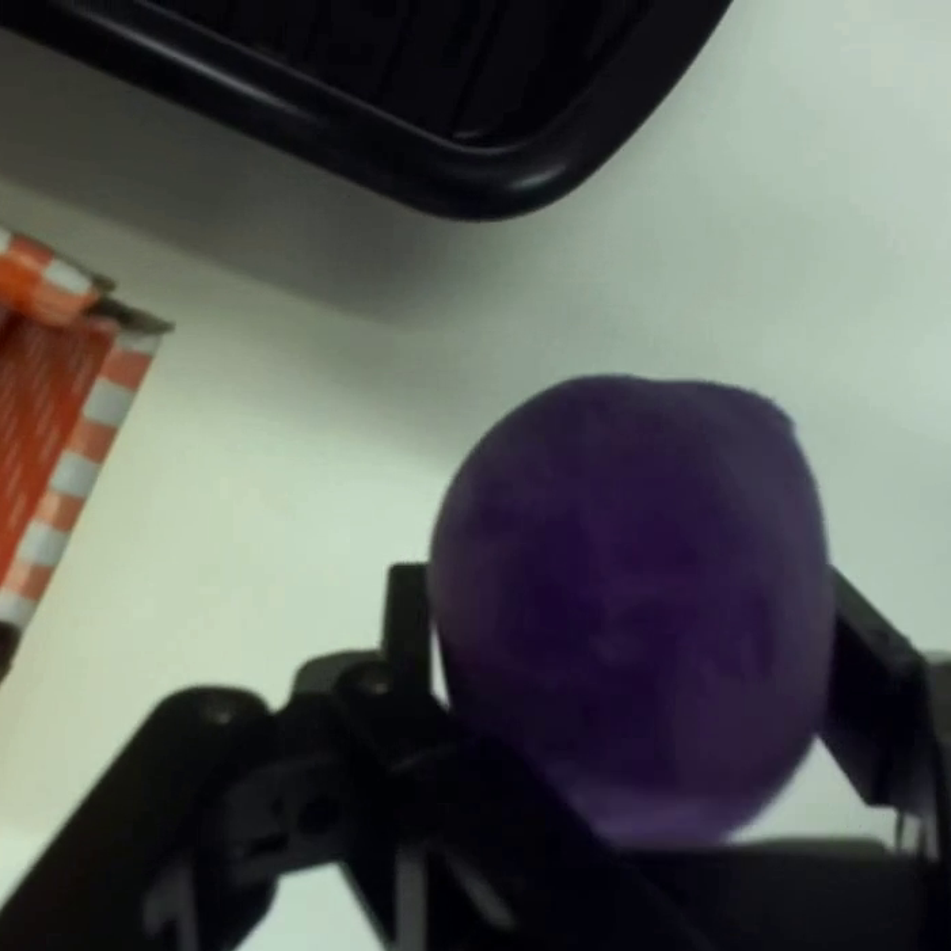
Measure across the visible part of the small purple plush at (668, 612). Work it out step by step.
Real size: about 5.2 cm
Edges: (433, 612), (832, 612)
Size in the image = 832 - 433 = 399 px
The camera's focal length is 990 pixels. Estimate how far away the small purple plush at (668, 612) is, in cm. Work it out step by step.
Depth = focal length * real size / size in the image = 990 * 5.2 / 399 = 12.9 cm
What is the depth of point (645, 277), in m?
0.23
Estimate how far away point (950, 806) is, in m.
0.09
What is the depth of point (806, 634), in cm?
12.5
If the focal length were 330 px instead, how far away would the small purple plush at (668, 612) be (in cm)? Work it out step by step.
Depth = focal length * real size / size in the image = 330 * 5.2 / 399 = 4.3 cm
